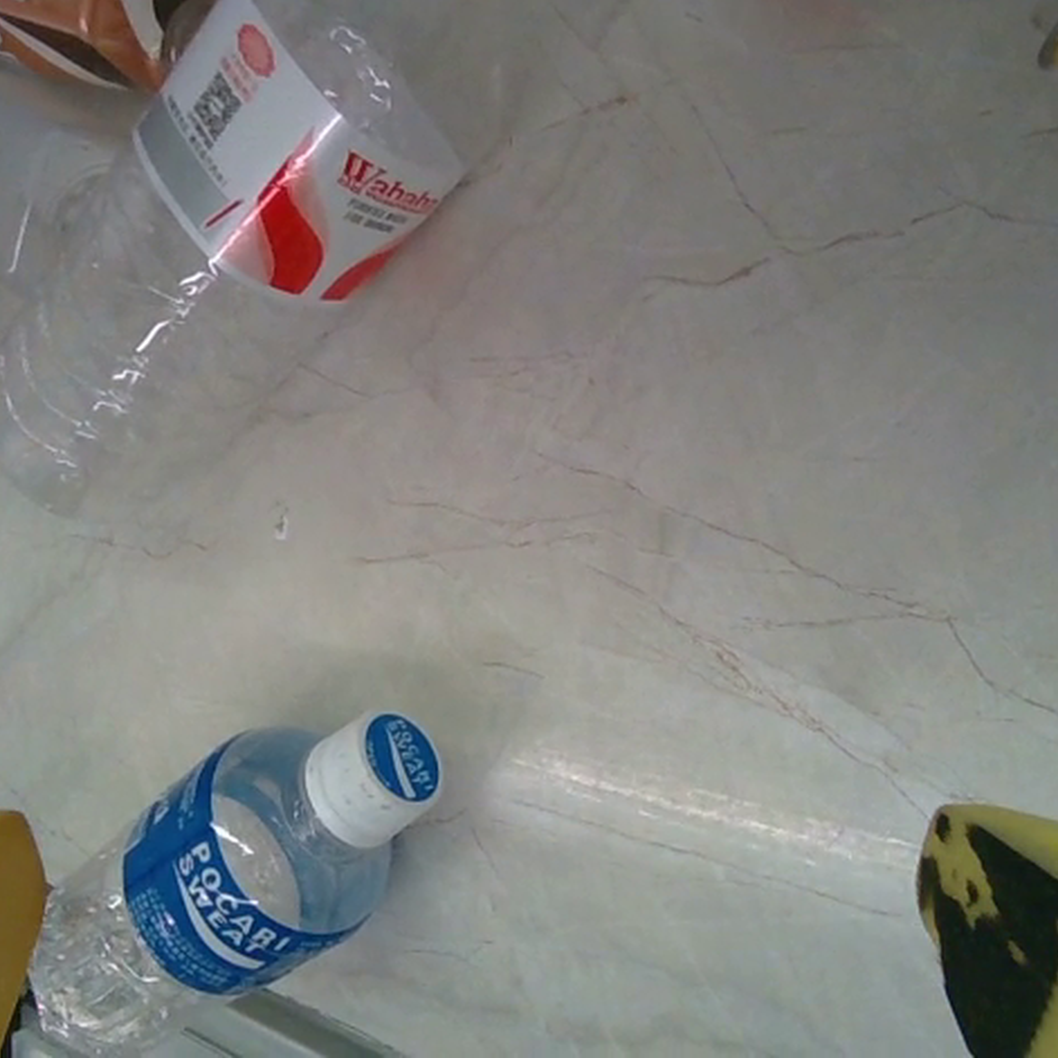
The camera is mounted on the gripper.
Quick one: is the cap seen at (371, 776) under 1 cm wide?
No
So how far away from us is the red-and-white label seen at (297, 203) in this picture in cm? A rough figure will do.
Approximately 21 cm
